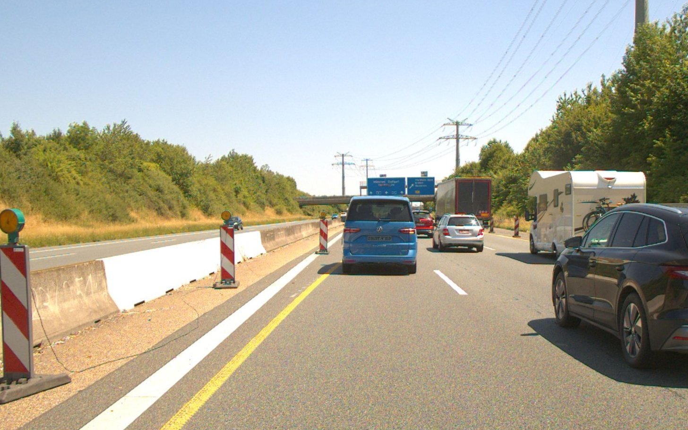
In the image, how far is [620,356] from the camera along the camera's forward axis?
8.09m

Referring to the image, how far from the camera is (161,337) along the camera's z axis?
30.9ft

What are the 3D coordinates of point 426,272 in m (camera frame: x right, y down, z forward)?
(2.09, 1.39, 19.25)

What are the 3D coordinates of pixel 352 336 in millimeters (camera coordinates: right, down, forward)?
(101, 1416, 9323)

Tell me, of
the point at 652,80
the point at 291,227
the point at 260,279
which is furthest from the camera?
the point at 652,80

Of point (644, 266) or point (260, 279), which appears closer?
point (644, 266)

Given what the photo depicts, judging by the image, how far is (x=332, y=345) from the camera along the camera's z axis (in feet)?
28.6

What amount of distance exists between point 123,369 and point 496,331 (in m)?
4.64

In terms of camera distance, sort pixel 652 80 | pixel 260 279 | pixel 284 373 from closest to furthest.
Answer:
pixel 284 373 < pixel 260 279 < pixel 652 80

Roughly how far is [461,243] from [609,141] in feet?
114

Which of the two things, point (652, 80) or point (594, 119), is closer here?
point (652, 80)

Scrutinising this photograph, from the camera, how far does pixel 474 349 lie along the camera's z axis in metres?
8.41

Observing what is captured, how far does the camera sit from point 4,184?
5930cm

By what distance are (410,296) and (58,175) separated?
64528 millimetres

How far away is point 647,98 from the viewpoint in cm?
5349

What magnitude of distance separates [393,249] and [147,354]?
10632 mm

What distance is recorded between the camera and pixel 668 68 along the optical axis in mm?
52210

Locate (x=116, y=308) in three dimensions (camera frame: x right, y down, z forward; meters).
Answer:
(-3.35, 1.32, 11.56)

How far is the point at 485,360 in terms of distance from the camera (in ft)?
25.6

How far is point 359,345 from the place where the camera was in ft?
28.9

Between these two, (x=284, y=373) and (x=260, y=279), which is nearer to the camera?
(x=284, y=373)

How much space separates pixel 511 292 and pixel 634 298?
691cm

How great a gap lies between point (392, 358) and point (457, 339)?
1470mm
